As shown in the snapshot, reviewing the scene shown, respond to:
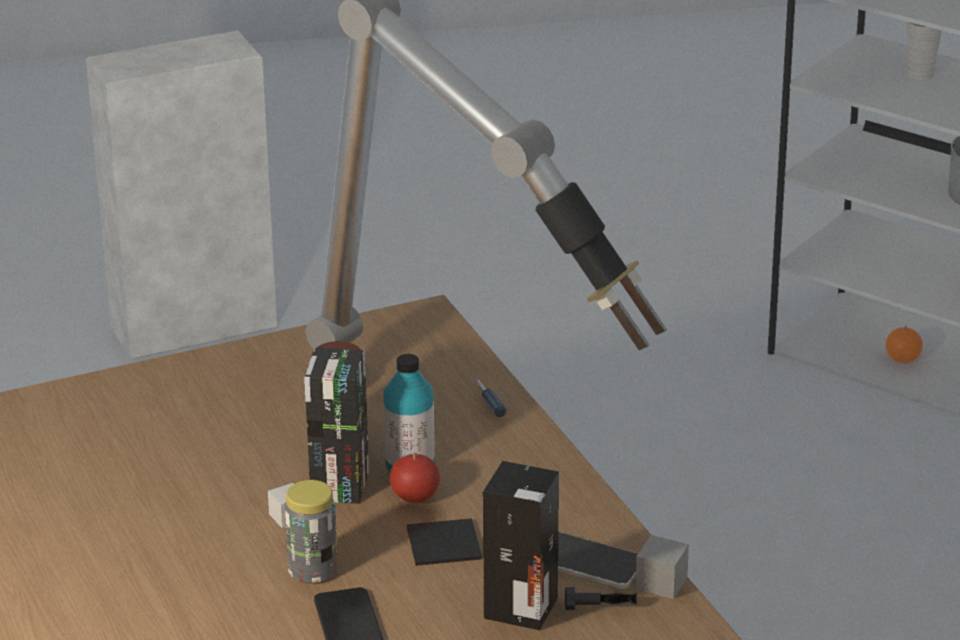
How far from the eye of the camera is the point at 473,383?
3.667 meters

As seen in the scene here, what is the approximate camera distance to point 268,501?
11.070ft

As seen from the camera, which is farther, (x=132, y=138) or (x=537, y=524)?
(x=132, y=138)

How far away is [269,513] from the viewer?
3383 mm

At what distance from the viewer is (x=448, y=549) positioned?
3.302 metres

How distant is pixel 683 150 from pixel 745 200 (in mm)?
278

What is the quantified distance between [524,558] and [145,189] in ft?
6.630

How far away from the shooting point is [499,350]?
5119 millimetres

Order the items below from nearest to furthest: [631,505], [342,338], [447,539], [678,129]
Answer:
[447,539]
[342,338]
[631,505]
[678,129]

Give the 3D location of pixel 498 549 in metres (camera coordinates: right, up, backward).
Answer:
(0.023, -0.280, -3.121)

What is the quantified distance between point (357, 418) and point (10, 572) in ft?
1.599

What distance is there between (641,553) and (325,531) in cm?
39.8

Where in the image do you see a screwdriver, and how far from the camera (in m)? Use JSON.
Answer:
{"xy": [492, 401], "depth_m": 3.592}

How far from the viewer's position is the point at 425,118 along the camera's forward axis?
238.09 inches

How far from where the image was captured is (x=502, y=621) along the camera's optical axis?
3.173 metres

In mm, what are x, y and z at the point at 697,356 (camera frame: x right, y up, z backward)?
(433, -73, -5093)

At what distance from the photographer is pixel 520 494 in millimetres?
3078

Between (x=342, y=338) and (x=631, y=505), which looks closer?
(x=342, y=338)

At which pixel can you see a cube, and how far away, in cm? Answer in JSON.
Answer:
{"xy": [662, 566], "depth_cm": 319.9}
